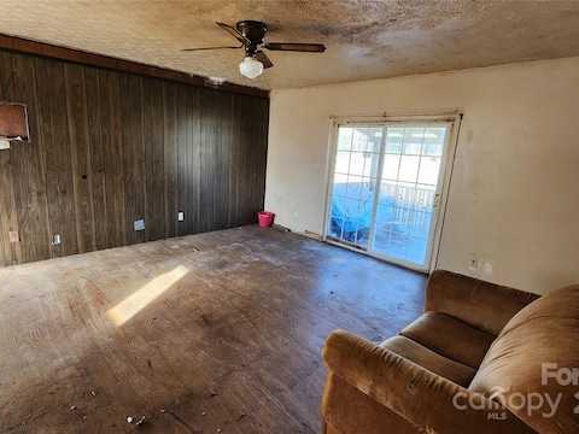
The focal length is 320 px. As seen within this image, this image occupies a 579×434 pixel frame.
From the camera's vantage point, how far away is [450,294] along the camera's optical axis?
7.04 feet

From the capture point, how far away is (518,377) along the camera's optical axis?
1.08 m

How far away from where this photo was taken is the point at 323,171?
500cm

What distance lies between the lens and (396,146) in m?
4.14

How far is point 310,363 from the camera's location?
7.29ft

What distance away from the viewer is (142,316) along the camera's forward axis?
2.66 m

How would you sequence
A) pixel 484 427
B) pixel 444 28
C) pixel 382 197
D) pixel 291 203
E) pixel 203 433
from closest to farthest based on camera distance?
pixel 484 427 → pixel 203 433 → pixel 444 28 → pixel 382 197 → pixel 291 203

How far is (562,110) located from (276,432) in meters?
3.47

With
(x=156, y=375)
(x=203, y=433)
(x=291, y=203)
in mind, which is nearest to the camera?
(x=203, y=433)

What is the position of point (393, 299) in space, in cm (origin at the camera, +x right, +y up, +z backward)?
(104, -83, -326)

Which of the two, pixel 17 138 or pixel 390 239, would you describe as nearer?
pixel 17 138

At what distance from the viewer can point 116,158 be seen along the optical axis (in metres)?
4.08

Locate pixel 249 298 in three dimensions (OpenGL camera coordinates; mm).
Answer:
(-391, -779, -3083)

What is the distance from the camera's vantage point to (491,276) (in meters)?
3.52

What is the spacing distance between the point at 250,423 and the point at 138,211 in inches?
138

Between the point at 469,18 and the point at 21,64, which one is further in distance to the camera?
the point at 21,64

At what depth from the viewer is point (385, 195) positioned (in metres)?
4.30

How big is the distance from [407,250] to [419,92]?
193 centimetres

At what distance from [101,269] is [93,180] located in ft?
3.81

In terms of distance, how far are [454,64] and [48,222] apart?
4764 millimetres

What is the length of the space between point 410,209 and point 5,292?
14.4ft

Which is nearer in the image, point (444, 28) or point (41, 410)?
point (41, 410)

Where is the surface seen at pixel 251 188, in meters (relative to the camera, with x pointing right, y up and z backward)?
(-0.69, 0.51, -5.81)
